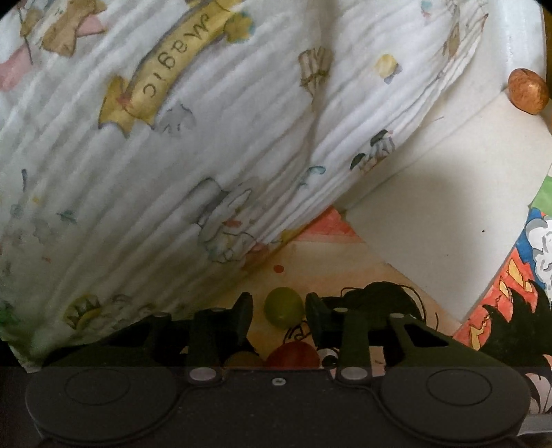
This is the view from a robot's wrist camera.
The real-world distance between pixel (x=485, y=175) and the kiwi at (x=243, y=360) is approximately 24 centimetres.
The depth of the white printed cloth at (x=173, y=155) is 9 centimetres.
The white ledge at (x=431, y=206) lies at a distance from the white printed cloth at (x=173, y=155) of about 18 centimetres.
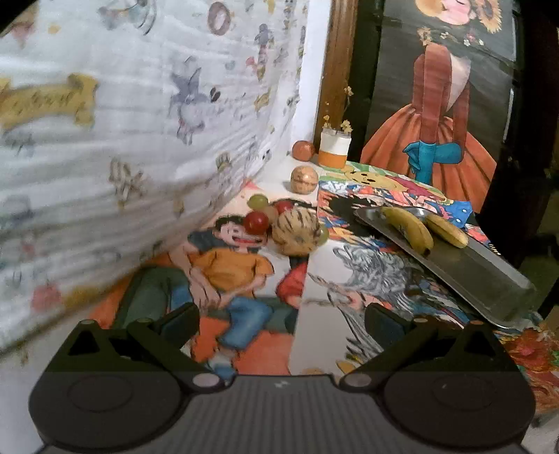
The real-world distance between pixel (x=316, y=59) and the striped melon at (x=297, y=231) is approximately 64 centimetres.
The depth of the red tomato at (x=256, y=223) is 30 centimetres.
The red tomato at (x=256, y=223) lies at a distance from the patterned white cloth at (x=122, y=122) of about 20 centimetres.
